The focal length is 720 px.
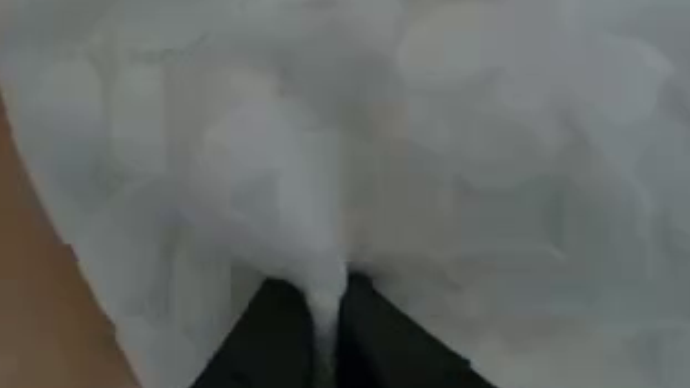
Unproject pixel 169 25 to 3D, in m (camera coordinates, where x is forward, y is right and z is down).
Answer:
(0.115, -0.029, -0.028)

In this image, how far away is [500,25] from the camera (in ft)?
0.407

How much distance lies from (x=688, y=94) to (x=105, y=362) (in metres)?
0.114

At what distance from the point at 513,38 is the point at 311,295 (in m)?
0.058

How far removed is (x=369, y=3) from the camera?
0.119 meters

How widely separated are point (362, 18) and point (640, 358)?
3.12 inches

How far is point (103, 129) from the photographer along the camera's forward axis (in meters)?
0.112

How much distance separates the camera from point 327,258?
0.108 metres

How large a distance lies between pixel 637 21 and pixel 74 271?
0.108m

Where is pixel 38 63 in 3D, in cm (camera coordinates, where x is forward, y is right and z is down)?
(11.1, -4.9, -2.1)

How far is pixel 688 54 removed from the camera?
0.133 m

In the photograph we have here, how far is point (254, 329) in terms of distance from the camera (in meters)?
0.085

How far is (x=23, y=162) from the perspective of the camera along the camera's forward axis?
0.389 ft

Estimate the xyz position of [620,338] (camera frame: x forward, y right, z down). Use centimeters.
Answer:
(13.6, 4.9, 2.6)

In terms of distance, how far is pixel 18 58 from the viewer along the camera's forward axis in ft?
0.362

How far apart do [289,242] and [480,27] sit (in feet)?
0.162

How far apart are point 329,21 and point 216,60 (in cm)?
2.0

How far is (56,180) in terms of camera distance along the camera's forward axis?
11.3 cm
